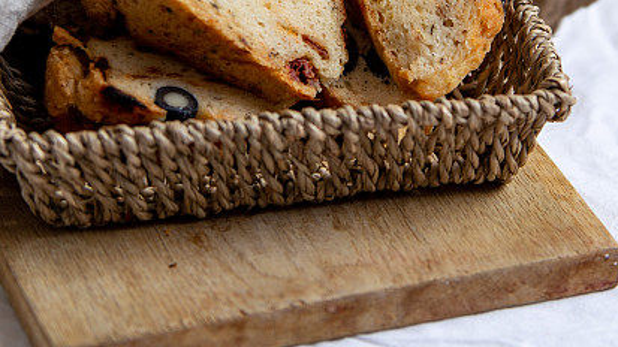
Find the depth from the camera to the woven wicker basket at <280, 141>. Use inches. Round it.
34 inches, roughly.

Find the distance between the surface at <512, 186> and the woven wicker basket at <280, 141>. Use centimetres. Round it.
Looks like 12 centimetres.

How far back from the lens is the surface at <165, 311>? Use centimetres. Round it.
About 83 centimetres.

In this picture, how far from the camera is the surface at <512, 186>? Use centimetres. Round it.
It's 92 centimetres away.

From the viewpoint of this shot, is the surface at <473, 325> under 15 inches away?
No

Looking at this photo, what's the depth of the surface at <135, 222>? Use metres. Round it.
It's roughly 0.88 metres from the lens.

